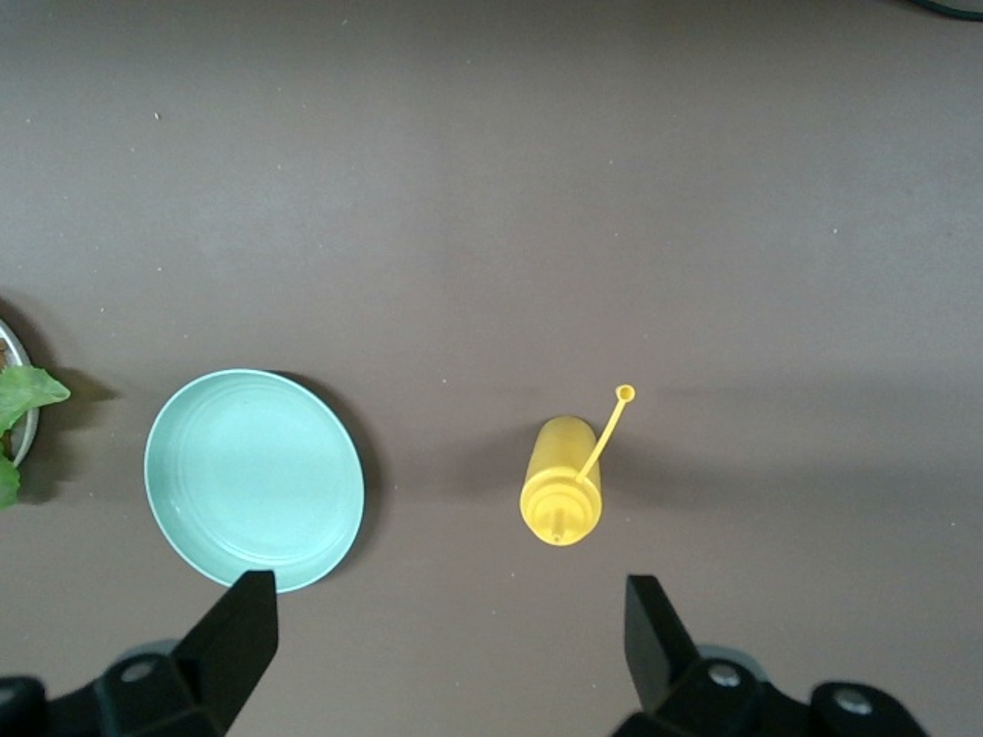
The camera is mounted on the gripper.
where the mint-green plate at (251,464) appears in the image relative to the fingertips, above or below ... Above
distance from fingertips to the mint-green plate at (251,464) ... 0.412 metres
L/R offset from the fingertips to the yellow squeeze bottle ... Right: 0.050 metres
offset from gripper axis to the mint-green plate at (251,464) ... Left: 0.201 metres; down: 0.064 metres
